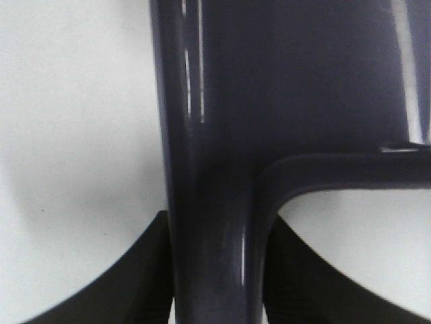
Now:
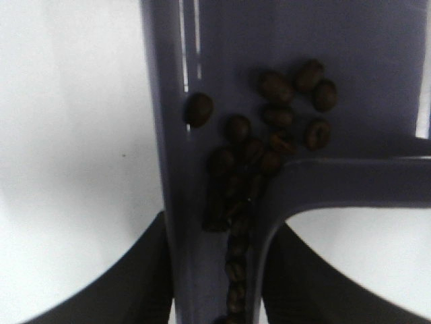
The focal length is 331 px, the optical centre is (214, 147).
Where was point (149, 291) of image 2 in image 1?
on the gripper
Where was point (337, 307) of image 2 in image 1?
on the gripper
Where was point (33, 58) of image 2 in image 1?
out of view
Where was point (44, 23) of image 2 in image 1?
out of view
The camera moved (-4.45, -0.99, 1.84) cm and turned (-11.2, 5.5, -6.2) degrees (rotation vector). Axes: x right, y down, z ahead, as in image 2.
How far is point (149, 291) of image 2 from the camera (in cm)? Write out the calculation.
In image 1: it moves with the camera, so can't triangulate
Estimated depth ≈ 7.3 cm
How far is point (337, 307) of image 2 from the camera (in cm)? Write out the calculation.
In image 1: it moves with the camera, so can't triangulate
Estimated depth ≈ 6.6 cm
